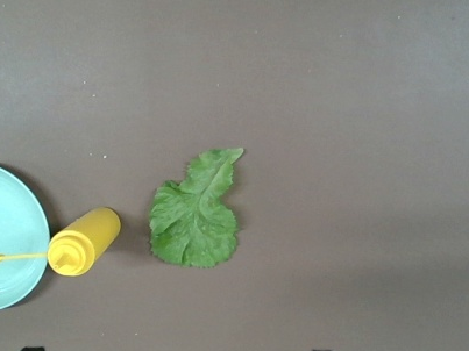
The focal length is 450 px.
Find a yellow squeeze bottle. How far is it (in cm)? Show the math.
Location: (76, 246)
Edge pixels: (72, 224), (96, 258)
Size in the image = √((96 − 72)² + (258 − 224)²) = 42 px
Physical size ≈ 4.3 cm
Depth = focal length × physical size ÷ size in the image = 450 × 4.3 ÷ 42 = 46.1 cm
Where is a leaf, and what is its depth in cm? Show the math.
Location: (192, 227)
Edge pixels: (191, 265), (198, 156)
Size in the image = √((198 − 191)² + (265 − 156)²) = 109 px
Physical size ≈ 14.2 cm
Depth = focal length × physical size ÷ size in the image = 450 × 14.2 ÷ 109 = 58.6 cm
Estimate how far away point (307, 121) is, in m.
0.564
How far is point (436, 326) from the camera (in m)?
0.603
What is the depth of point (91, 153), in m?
0.574
